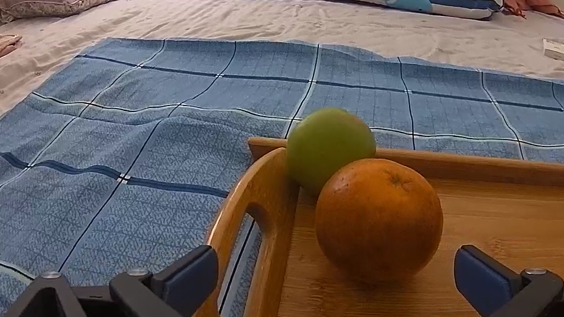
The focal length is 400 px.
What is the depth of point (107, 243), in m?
0.209
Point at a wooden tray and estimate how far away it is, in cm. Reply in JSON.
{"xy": [528, 214], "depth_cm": 26.2}
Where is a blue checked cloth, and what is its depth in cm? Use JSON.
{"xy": [111, 171], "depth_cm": 26.2}
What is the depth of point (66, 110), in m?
0.333
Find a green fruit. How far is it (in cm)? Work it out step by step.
Pixel: (330, 137)
Edges: (288, 171), (362, 121)
Span in pixels = √((362 − 288)² + (171 − 121)²) = 89 px
Real span ≈ 5.6 cm
Distance from the camera = focal length × real span ÷ span in pixels = 400 × 5.6 ÷ 89 = 25.2 cm
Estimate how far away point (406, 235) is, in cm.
17.8
